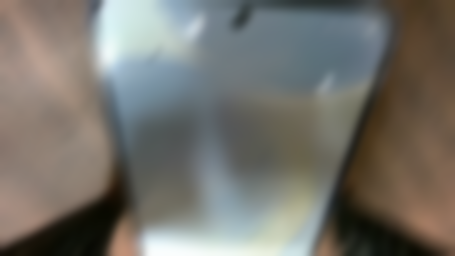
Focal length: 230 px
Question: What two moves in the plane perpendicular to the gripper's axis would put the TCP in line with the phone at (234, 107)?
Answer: right by 3 millimetres / up by 47 millimetres

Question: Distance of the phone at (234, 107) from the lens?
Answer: 72 millimetres

